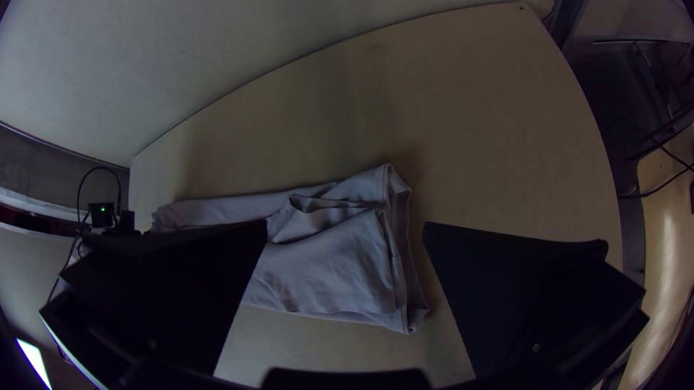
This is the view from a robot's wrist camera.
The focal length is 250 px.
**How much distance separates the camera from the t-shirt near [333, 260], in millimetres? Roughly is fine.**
296 mm

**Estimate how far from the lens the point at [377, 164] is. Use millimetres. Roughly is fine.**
334 mm

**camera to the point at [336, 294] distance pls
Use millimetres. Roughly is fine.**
292 mm

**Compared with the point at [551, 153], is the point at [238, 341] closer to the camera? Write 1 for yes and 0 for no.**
0

